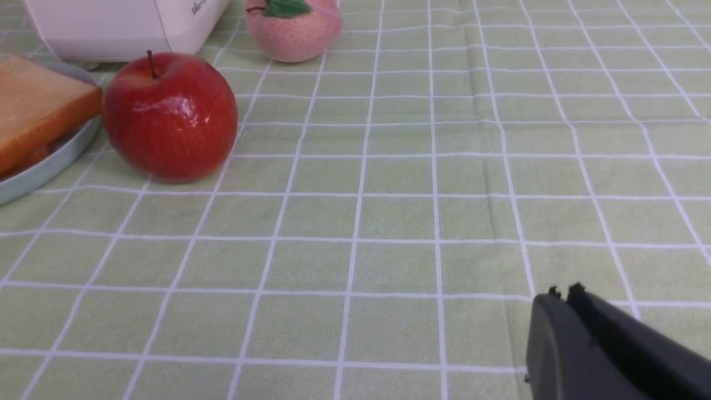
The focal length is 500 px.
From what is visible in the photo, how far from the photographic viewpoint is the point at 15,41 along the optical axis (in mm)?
504

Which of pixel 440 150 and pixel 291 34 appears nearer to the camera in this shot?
pixel 440 150

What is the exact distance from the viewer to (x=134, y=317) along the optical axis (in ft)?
0.861

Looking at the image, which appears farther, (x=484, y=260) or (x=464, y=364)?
(x=484, y=260)

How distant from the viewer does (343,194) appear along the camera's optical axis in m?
0.322

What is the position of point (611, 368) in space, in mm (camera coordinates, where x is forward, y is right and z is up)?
(86, 42, -27)

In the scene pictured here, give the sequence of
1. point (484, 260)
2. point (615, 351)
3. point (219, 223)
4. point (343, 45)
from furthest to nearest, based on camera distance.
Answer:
point (343, 45)
point (219, 223)
point (484, 260)
point (615, 351)

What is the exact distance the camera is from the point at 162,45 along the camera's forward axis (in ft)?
1.327

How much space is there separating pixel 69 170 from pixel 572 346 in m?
0.364

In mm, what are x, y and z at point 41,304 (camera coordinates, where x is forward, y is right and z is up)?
(271, -174, -51)

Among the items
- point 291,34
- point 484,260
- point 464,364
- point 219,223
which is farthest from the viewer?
point 291,34

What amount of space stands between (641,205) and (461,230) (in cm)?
10.8

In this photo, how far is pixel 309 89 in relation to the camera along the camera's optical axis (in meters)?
0.416

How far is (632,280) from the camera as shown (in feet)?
0.857

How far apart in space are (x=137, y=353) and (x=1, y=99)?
0.790 ft

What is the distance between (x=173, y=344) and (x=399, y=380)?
11.3cm

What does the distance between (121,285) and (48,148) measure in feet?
0.447

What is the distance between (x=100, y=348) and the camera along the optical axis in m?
0.250

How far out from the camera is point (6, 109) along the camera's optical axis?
0.350m

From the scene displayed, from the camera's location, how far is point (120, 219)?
1.036 ft

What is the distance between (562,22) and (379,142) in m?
0.243

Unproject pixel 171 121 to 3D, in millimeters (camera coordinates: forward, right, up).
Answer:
(292, -112, 51)

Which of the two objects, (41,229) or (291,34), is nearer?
(41,229)
